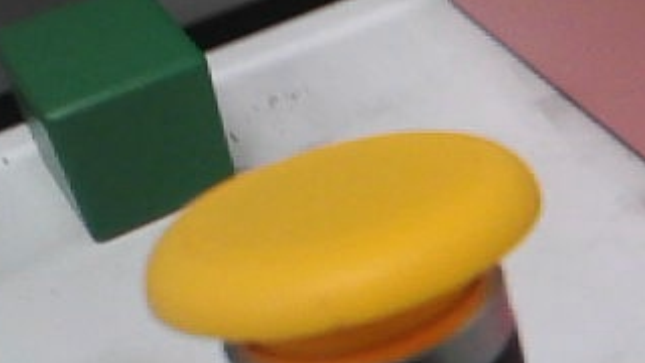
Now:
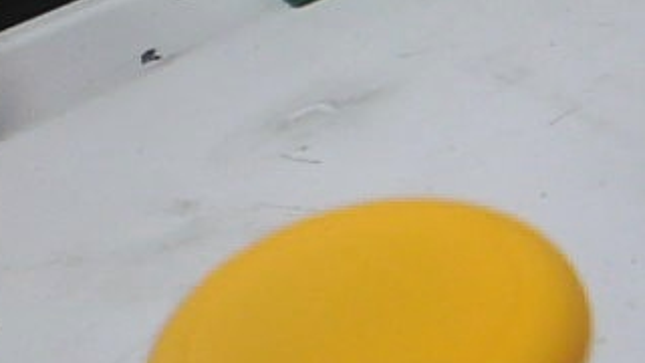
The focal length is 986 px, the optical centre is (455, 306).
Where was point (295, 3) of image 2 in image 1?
[96, 237]
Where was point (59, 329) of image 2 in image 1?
out of view
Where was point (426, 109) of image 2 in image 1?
out of view
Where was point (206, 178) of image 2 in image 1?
out of view
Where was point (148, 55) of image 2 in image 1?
out of view
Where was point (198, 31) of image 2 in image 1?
out of view
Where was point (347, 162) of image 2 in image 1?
out of view
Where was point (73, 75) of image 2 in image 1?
out of view
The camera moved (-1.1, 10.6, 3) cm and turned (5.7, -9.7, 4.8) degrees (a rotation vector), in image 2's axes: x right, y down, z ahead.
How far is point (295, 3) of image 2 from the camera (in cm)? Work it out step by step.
Same point in image 1: (96, 237)
Lens distortion: small
Corrected for the turn = (96, 237) rotated by (-5.7, 9.7, -4.8) degrees = (276, 358)
Disparity in y = 358 - 3 = 355 px
Pixels from centre = 358 - 306 = 52 px
Depth = (focal length * move down - pixels from centre * move ahead) / disparity = (986 * 10.6 - 52 * 3) / 355 = (10451.6 - 156) / 355 = 10295.6 / 355 = 29.0 cm
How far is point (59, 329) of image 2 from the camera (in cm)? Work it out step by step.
Same point in image 1: out of view, so can't triangulate
Estimated depth ≈ 20.2 cm
